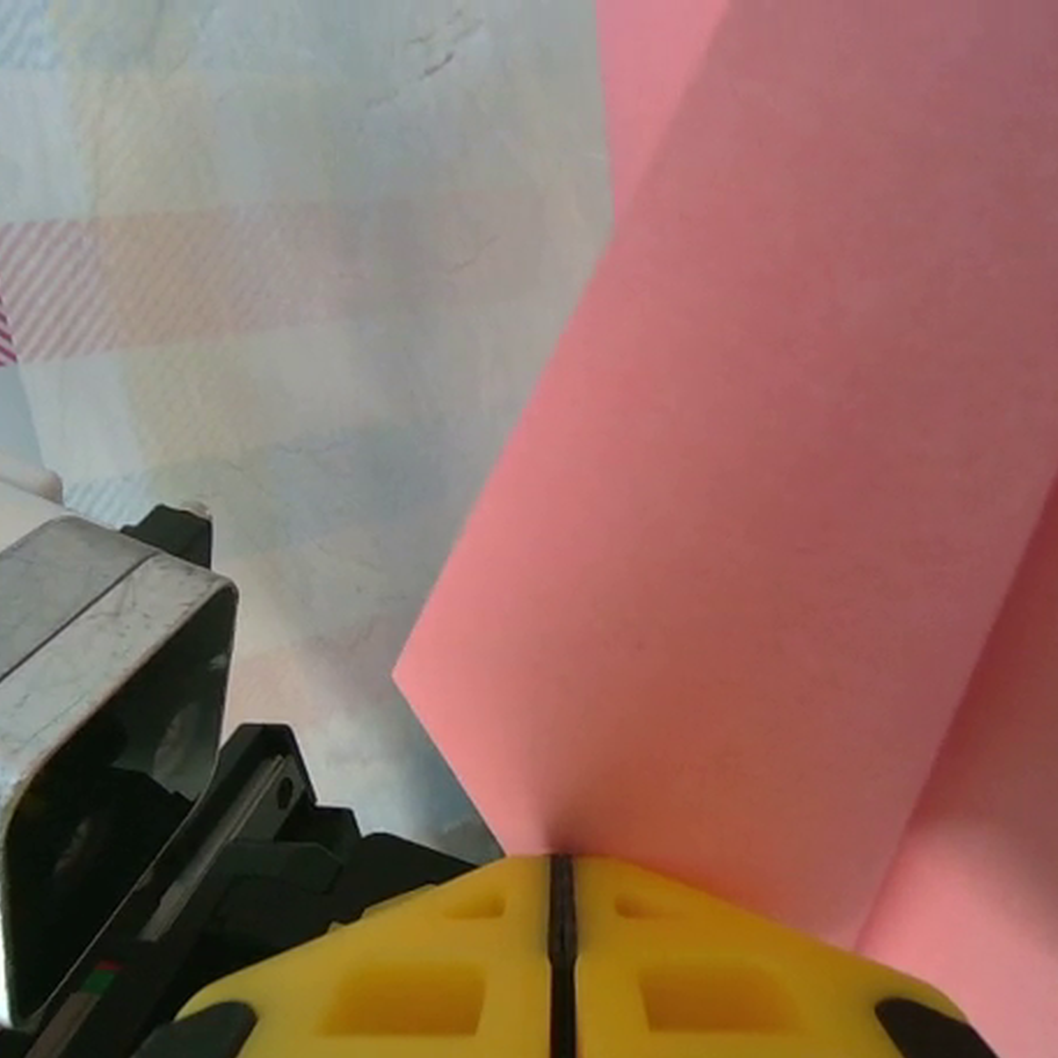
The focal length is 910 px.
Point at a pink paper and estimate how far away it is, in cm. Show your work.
Pixel: (701, 636)
Edge pixels: (584, 298), (1042, 498)
Size in pixels = √((1042 - 584)² + (498 - 298)²) = 500 px
True size ≈ 4.1 cm
Distance = focal length · true size / size in pixels = 910 · 4.1 / 500 = 7.5 cm
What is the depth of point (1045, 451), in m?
0.071
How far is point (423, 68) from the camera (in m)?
0.132
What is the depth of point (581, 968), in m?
0.067
